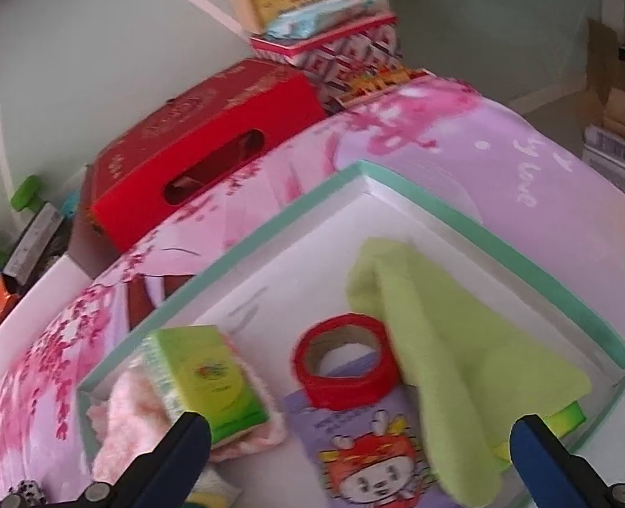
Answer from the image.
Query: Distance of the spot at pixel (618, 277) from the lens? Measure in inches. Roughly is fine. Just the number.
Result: 7
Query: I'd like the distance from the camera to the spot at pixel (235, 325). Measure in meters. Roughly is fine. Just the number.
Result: 0.25
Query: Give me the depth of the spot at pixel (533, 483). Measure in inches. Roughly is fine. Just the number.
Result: 3
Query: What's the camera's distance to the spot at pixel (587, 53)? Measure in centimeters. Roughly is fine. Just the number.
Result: 99
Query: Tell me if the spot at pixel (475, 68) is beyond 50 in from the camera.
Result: No
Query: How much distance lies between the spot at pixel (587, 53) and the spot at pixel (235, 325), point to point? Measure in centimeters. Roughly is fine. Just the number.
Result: 163
